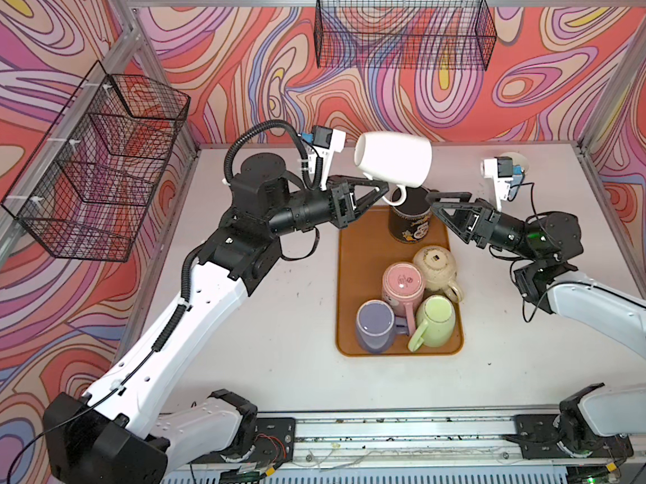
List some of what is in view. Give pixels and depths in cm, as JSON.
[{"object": "purple mug", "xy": [376, 321], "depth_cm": 81.2}, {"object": "pink mug", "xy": [403, 282], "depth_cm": 83.1}, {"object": "beige speckled mug", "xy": [438, 265], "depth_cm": 88.2}]
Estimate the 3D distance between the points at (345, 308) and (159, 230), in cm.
55.4
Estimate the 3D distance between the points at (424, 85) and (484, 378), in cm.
72.7
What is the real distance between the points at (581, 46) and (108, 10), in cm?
109.7
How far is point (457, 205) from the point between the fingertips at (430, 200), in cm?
5.8
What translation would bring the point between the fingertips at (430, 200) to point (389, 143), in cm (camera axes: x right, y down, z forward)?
-7.0, -9.0, -5.8
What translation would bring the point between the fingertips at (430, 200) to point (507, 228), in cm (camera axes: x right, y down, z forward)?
12.1, 4.4, -2.0
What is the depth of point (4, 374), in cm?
63.1
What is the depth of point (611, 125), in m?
1.16
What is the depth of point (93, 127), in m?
0.78
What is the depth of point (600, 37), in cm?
101.0
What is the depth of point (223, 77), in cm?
108.7
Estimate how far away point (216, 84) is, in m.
1.10
